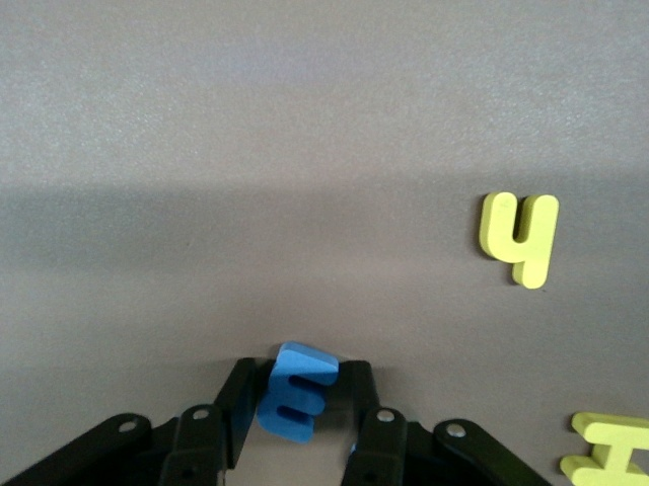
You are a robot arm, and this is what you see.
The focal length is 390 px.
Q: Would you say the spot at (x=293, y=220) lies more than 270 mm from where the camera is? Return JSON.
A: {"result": false}
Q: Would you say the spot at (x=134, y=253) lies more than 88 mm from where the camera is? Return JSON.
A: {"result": true}
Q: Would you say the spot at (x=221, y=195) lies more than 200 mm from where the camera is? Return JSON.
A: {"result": false}
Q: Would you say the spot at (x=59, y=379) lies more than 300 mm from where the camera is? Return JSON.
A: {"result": false}
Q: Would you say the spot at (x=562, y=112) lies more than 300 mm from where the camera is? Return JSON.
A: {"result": false}
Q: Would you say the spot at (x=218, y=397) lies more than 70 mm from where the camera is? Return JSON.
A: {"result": true}
